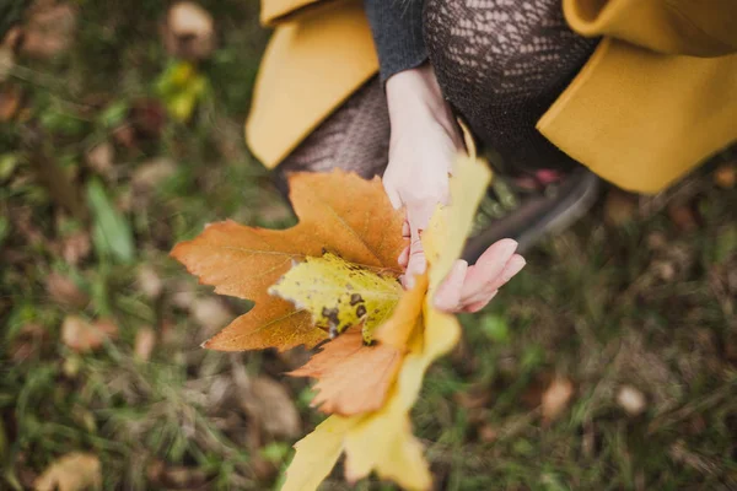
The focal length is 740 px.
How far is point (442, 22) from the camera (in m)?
0.418
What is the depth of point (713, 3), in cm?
35.4
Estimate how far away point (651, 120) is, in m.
0.442
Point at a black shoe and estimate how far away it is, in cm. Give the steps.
Location: (530, 209)
Edges: (466, 243), (600, 182)
Span in the image = √((600 − 466)² + (243 − 182)²) = 147 px
True span ≈ 13.0 cm
Depth = focal length × true span / span in the image = 740 × 13.0 / 147 = 65.4 cm
